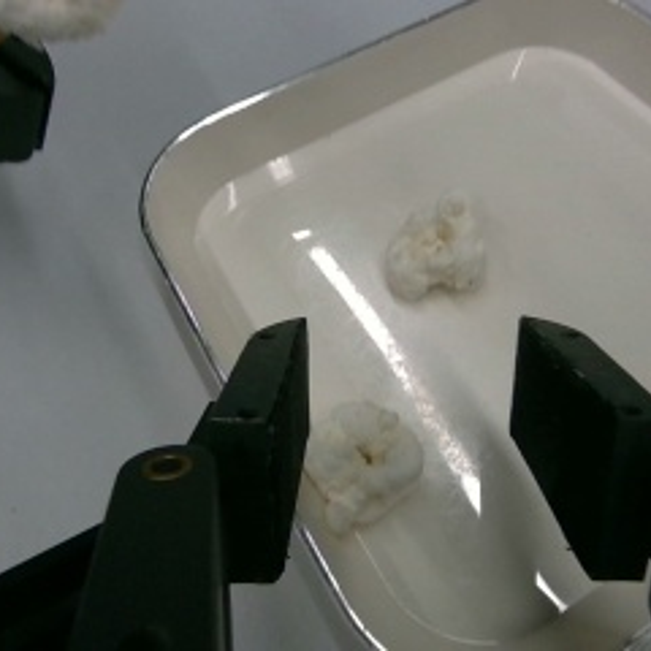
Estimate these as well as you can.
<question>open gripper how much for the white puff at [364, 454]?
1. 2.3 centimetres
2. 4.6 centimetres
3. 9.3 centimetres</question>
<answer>1</answer>
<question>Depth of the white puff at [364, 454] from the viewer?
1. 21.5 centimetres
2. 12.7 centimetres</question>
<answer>2</answer>
